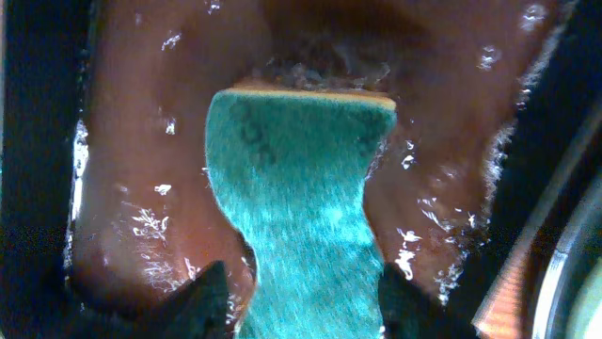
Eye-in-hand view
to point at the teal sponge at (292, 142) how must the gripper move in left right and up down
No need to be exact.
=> left: 3 mm, up: 38 mm
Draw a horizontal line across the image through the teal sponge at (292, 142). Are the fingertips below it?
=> yes
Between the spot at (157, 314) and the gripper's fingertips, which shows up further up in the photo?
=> the gripper's fingertips
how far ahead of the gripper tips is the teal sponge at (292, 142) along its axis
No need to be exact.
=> about 18 mm
